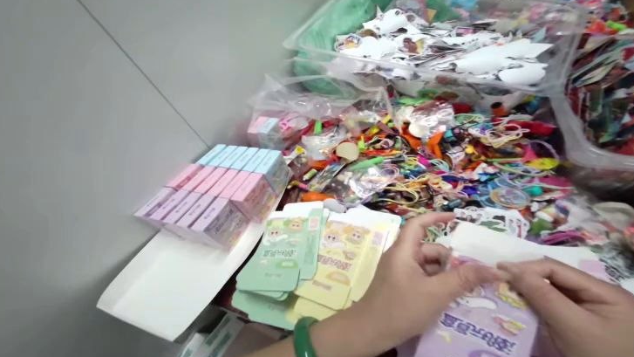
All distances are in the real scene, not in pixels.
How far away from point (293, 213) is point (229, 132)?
272mm

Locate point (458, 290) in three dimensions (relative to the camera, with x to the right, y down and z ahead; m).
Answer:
(0.105, 0.108, 0.227)

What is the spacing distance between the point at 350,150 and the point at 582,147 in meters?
0.294

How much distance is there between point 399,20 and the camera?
20.45 inches

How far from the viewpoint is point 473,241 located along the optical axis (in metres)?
0.251

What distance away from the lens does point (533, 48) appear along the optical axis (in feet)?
1.388

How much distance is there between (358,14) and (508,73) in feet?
1.210

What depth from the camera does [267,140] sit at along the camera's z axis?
0.526m

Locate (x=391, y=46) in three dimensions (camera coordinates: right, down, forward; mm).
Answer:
(155, -361, 515)

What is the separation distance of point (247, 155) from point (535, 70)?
1.622ft

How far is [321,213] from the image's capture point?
409mm

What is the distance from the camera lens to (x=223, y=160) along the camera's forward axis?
0.470 m

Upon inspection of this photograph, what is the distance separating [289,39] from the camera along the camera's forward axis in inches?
18.70

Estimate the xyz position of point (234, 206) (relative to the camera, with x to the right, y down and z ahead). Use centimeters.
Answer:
(-12.3, 5.2, 41.6)

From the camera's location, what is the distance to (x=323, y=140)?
56.2 centimetres

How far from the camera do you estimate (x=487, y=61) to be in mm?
424

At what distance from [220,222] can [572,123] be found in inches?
19.65

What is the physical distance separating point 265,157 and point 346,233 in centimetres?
20.4
